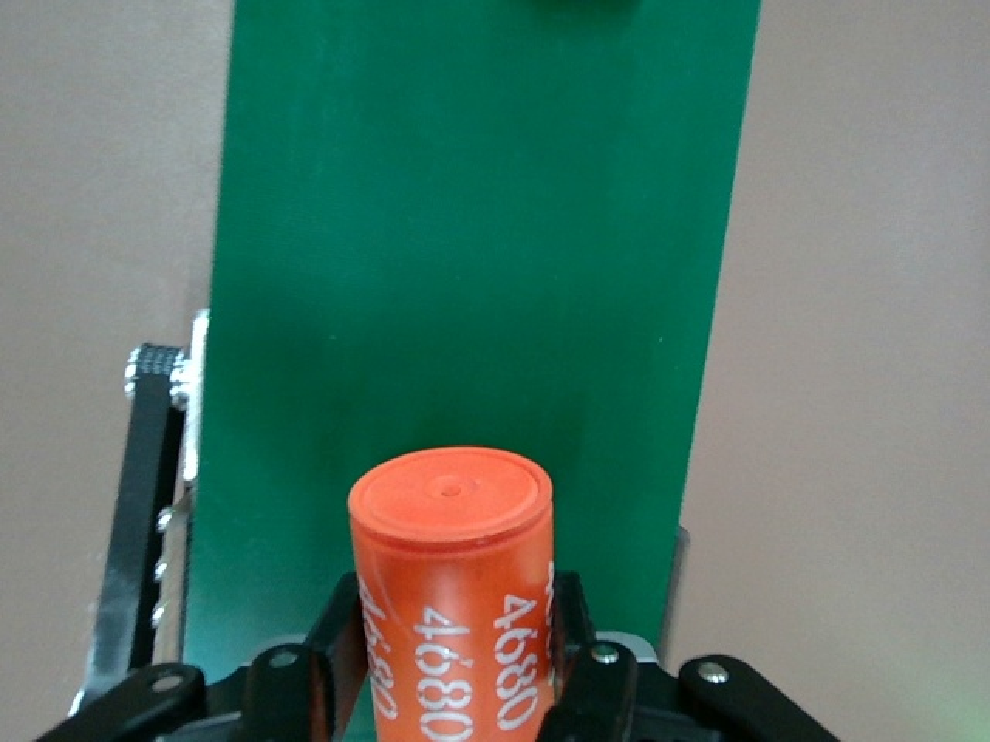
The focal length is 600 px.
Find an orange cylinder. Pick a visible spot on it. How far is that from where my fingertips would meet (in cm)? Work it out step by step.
Where the fingertips would meet: pixel (462, 604), depth ≈ 16.4 cm
Orange cylinder: pixel (452, 524), depth ≈ 11.8 cm
Ahead = object depth − fingertip depth = 11.8 − 16.4 = -4.6 cm
Right of the fingertips ≈ 0.1 cm
Down from the fingertips ≈ -3.3 cm
Distance = √(ahead² + right² + down²) = √((-4.6)² + 0.1² + (-3.3)²) = 5.7 cm
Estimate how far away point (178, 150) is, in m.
0.22
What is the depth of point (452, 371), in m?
0.18
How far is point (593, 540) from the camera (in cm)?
19.2
